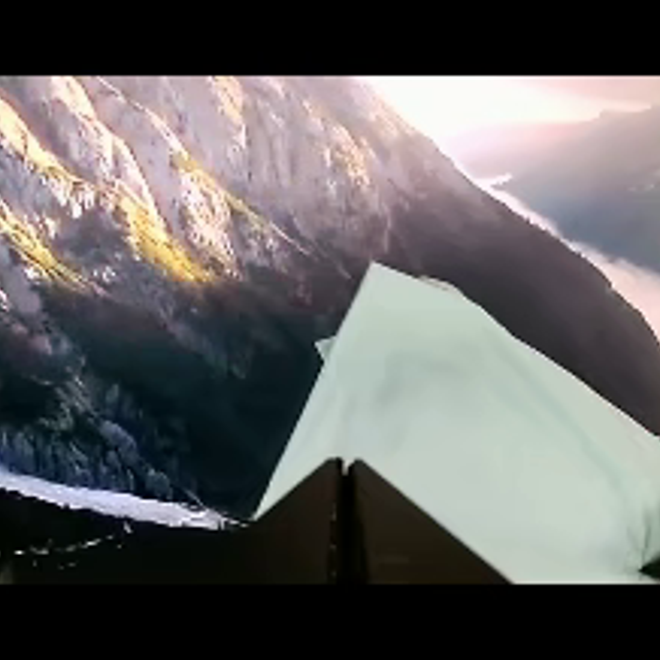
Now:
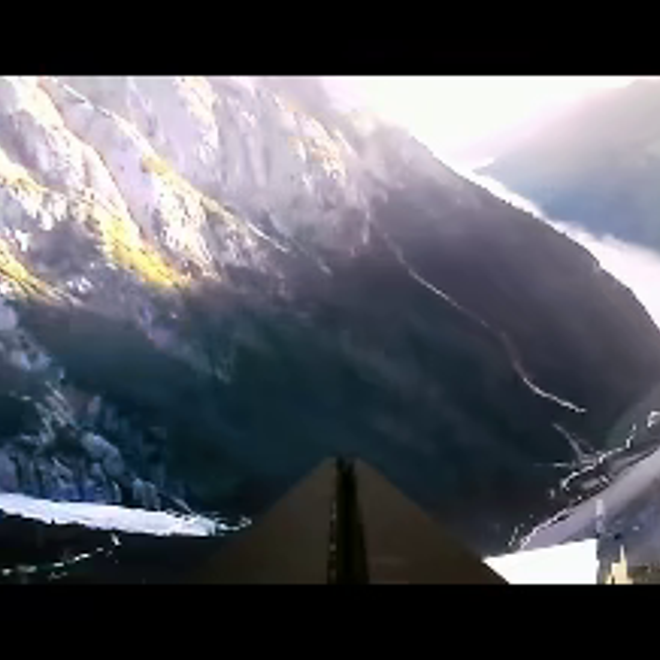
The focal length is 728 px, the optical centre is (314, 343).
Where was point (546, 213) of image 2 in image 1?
[562, 232]
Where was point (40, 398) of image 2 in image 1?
[61, 383]
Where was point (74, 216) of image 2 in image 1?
[102, 206]
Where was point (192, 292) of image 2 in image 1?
[213, 288]
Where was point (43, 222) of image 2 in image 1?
[72, 210]
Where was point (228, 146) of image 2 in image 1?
[255, 147]
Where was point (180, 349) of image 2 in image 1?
[199, 344]
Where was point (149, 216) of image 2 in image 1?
[176, 211]
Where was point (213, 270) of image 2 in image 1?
[235, 268]
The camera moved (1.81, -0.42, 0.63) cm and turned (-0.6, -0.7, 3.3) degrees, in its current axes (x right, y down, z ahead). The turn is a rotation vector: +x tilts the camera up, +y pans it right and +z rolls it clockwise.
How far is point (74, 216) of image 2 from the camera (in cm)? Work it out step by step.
Match in image 1: (102, 206)
Lens distortion: small
Without the rotation = (102, 206) rotated by (0.6, 0.7, -3.3) degrees = (103, 211)
Parallax in x = 103 - 74 = 29 px
Pixels from centre = 103 - 314 = -211 px
Depth = (focal length × move right - pixels from centre × move ahead) / parallax = (728 × 1.81 - (-211) × 0.63) / 29 = (1317.68 - (-132.93)) / 29 = 1450.61 / 29 = 50.0 cm
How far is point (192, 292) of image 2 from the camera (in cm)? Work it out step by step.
Match in image 1: (213, 288)
Lens distortion: small
Without the rotation = (213, 288) rotated by (0.6, 0.7, -3.3) degrees = (219, 286)
Parallax in x = 219 - 192 = 27 px
Pixels from centre = 219 - 314 = -95 px
Depth = (focal length × move right - pixels from centre × move ahead) / parallax = (728 × 1.81 - (-95) × 0.63) / 27 = (1317.68 - (-59.85)) / 27 = 1377.53 / 27 = 51.0 cm
